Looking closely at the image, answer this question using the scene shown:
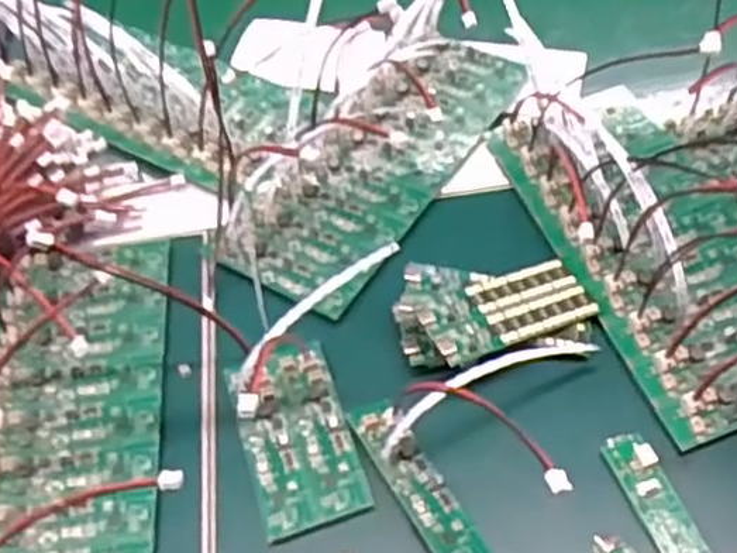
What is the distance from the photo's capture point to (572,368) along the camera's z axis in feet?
1.292

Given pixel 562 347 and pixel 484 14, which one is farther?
pixel 484 14

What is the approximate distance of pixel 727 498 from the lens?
0.350m

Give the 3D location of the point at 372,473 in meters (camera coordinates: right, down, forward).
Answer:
(0.002, 0.081, 0.368)

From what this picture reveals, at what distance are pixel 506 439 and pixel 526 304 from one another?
0.060m

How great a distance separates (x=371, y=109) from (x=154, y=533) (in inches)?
9.62

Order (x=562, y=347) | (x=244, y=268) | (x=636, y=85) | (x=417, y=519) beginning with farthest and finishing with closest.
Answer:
(x=636, y=85), (x=244, y=268), (x=562, y=347), (x=417, y=519)

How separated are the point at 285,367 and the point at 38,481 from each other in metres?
0.113

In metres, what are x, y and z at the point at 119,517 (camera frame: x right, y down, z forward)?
(-0.101, 0.098, 0.368)

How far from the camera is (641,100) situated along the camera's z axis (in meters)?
0.477

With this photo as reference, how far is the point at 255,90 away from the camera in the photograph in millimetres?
516

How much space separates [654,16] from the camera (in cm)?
50.9

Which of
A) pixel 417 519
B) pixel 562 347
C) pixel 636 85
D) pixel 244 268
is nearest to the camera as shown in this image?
pixel 417 519

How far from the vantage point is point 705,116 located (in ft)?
1.485

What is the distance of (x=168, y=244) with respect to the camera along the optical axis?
0.454 meters

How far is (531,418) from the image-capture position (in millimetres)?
380

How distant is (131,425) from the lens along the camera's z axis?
0.393m

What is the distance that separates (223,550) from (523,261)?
0.629 feet

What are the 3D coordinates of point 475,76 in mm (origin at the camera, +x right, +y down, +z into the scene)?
(60, -111, 500)

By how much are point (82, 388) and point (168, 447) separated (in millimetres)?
52

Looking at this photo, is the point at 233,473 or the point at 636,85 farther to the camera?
the point at 636,85

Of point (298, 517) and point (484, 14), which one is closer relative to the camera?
point (298, 517)

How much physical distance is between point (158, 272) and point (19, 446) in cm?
10.2
